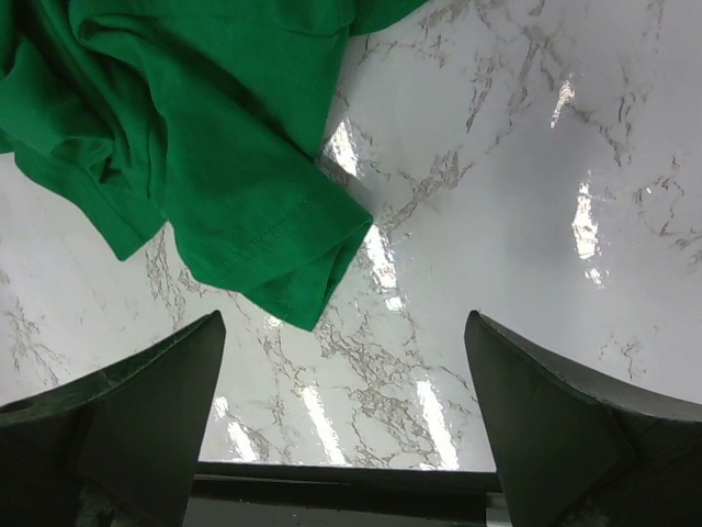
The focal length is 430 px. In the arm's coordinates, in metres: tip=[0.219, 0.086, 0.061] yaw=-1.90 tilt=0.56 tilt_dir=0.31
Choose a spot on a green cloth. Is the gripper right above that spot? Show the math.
Green cloth: pixel (157, 112)
Going straight down, the gripper lands at: (384, 266)
Gap right in the picture ≈ -0.095 m
Gap up in the picture ≈ 0.066 m
Picture right, in the arm's axes = (cos(yaw), sin(yaw)) = (cos(-1.90), sin(-1.90)) = (-0.323, -0.946)
Picture up, in the arm's axes = (-sin(yaw), cos(yaw)) = (0.946, -0.323)
Move = gap right * picture right + gap up * picture up = -0.095 * (-0.323, -0.946) + 0.066 * (0.946, -0.323) = (0.093, 0.069) m
Goal = tip + move = (0.219, 0.086) + (0.093, 0.069) = (0.312, 0.155) m
Distance to move = sqrt(0.093^2 + 0.069^2) = 0.116 m
Lined up (within 0.02 m)? 0.116 >= 0.02, so no
